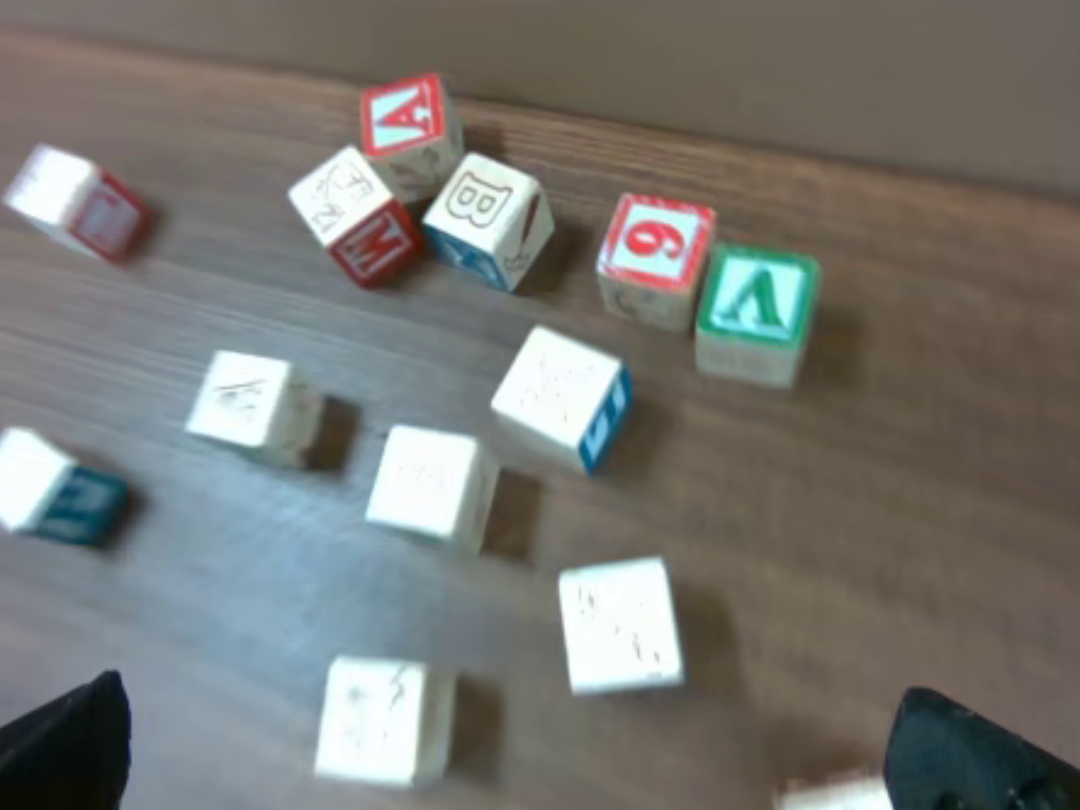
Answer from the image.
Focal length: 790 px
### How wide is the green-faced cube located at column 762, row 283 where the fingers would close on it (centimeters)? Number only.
3.1

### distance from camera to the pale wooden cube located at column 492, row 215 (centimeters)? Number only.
26.4

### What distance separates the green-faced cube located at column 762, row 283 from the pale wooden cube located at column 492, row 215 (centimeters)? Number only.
9.1

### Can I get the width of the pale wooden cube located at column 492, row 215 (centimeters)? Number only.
3.8

